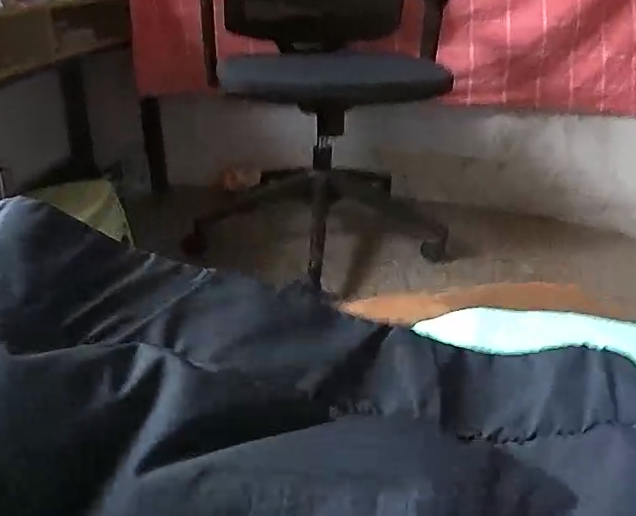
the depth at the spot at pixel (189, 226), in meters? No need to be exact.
1.53m
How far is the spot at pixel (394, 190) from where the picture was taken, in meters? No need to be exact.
1.68m
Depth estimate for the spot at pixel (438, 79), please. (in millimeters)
1023mm
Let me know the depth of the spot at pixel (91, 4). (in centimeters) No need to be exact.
119cm
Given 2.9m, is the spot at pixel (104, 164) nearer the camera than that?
Yes
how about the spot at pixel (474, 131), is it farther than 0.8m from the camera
Yes
